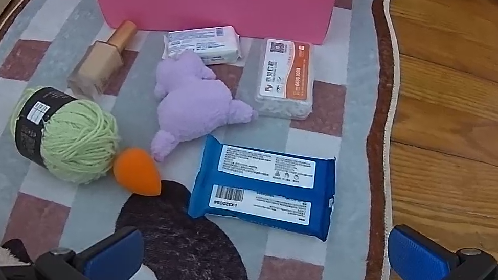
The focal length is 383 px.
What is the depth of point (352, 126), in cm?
40.8
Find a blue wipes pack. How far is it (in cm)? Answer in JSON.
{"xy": [263, 185], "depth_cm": 35.0}
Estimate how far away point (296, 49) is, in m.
0.413
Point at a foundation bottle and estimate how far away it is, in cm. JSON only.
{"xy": [103, 62], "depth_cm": 39.8}
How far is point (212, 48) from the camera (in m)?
0.421
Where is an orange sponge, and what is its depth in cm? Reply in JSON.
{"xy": [138, 175], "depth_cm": 34.0}
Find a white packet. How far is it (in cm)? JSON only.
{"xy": [202, 42], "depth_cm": 42.3}
